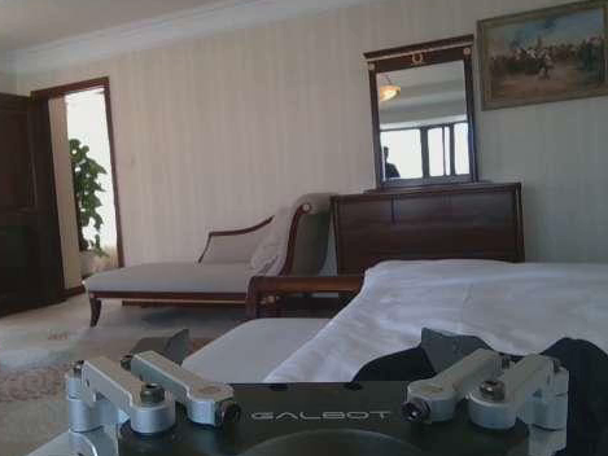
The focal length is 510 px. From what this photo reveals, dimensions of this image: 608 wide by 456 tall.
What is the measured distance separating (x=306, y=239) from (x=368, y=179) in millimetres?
760

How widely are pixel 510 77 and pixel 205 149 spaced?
91.58 inches

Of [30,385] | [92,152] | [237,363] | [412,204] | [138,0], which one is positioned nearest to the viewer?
[237,363]

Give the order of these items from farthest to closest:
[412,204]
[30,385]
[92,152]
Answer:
[92,152]
[412,204]
[30,385]

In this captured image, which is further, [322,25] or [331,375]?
[322,25]

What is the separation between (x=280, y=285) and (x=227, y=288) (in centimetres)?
150.6

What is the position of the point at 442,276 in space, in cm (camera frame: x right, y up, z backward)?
(39.5, -13.9, -148.2)

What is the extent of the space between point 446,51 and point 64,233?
380.4 cm

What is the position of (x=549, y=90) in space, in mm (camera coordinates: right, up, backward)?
(1579, 892, -3354)

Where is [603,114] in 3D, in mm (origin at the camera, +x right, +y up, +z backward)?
(1879, 714, -3279)

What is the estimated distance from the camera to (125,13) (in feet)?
13.12

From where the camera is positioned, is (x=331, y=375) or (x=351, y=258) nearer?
(x=331, y=375)

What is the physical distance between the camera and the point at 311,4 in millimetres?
3796

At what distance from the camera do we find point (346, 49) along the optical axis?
3745 mm

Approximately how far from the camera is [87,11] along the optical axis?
3.87 metres

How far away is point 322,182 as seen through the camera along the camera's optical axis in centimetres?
388.9

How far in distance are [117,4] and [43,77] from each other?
4.356 feet

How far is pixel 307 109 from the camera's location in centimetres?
387.4

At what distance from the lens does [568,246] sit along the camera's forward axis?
3.40 meters

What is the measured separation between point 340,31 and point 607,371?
358.7 centimetres

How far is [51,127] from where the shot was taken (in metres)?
4.74

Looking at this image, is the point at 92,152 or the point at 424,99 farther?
the point at 92,152

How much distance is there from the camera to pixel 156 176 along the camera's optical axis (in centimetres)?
433.3
